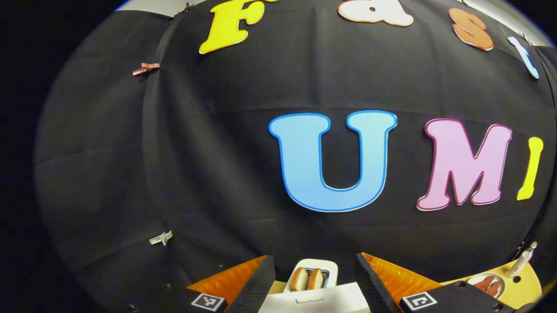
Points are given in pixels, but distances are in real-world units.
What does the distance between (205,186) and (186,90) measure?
36.7 centimetres

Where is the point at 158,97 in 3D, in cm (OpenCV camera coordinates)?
(-44.9, -25.1, 56.1)

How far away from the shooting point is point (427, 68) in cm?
34.3

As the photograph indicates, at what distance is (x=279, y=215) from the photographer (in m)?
0.550

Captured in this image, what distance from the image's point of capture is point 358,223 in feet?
1.568

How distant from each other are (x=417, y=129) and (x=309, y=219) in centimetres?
42.5

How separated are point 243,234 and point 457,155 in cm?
73.2

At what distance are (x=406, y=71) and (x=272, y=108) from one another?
388 millimetres

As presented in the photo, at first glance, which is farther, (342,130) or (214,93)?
(214,93)

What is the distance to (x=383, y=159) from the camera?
17.19 inches

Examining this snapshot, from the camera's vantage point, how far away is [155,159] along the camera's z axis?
57.9cm

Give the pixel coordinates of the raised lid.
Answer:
[316,308]

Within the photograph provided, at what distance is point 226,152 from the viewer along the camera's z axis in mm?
566

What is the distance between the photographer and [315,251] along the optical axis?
529 mm

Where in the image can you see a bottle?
(523, 258)

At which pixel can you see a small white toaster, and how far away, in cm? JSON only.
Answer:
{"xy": [311, 277], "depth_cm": 39.2}

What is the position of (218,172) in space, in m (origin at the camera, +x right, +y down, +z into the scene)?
(-0.189, 0.054, 0.573)

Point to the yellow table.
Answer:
[525,284]

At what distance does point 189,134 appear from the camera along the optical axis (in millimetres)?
570

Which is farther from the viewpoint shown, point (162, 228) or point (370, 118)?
point (162, 228)
